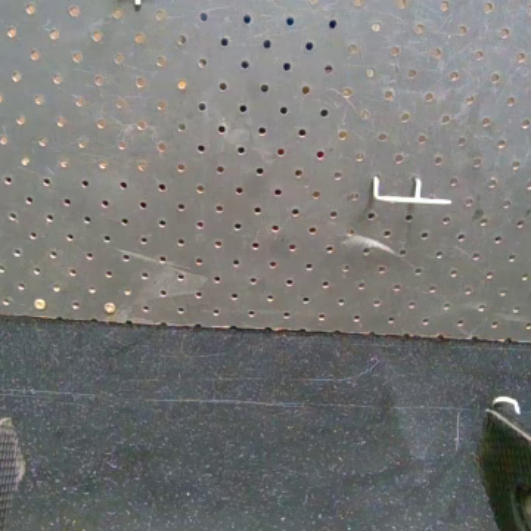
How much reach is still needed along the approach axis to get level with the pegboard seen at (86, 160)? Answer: ~23.9 cm
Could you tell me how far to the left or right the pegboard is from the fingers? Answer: Left by 11.6 cm
